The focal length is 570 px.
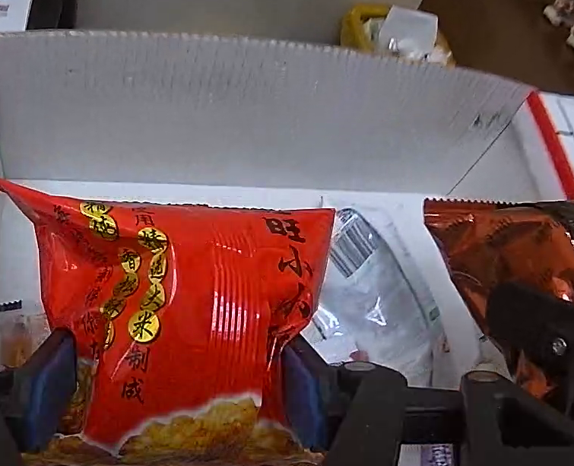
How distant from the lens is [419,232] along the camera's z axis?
1.140 ft

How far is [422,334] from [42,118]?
0.208 m

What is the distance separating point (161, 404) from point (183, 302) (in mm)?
23

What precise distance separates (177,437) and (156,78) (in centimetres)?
16.7

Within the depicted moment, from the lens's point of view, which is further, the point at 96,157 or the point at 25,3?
the point at 25,3

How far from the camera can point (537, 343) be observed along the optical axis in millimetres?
157

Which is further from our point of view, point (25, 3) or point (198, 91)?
point (25, 3)

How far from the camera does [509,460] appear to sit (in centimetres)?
7.1

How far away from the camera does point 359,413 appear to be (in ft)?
0.291

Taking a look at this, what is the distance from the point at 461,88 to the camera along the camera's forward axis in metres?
0.277

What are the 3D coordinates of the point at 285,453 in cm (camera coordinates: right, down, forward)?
(0.1, 5.4, 13.2)

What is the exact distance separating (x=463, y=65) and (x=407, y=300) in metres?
1.685

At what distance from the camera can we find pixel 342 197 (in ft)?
1.115

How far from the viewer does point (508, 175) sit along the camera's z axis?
303 millimetres

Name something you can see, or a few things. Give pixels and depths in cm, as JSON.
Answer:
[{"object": "box", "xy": [258, 93], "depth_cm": 25.7}, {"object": "red bag", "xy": [182, 305], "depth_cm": 12.1}]

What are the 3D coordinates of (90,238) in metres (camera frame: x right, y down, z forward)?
(-0.047, 0.001, 0.130)

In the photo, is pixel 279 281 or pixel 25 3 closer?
pixel 279 281

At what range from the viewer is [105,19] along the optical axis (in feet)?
3.510
